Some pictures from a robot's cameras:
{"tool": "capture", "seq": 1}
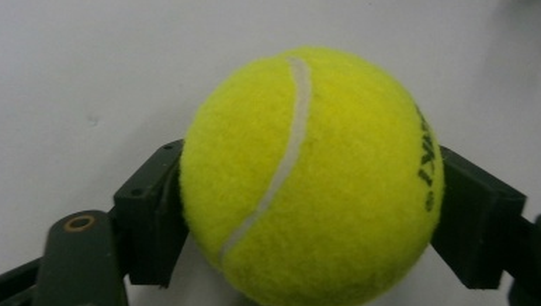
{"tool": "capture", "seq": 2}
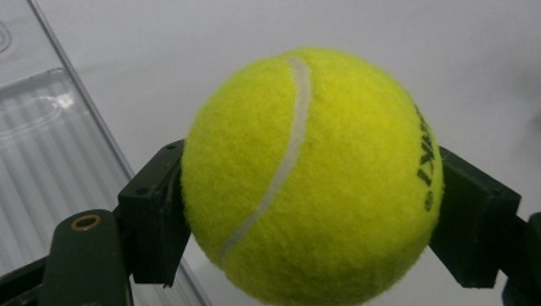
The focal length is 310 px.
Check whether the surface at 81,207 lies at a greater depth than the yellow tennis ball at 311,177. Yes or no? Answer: Yes.
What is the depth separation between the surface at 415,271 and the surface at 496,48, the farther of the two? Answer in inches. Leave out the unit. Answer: 4.8
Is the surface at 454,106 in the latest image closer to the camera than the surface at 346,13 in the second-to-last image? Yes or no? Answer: No.
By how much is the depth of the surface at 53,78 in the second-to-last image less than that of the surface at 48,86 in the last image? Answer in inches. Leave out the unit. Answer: 4.1
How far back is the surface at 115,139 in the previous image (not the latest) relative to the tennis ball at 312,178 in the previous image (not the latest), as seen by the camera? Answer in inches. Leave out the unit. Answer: 2.4
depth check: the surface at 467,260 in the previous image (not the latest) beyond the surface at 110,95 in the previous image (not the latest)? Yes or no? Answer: No.
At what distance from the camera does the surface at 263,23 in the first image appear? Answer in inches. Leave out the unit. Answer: 5.6
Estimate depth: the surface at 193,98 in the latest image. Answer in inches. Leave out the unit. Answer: 9.5
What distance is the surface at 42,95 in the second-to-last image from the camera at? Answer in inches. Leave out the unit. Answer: 4.6
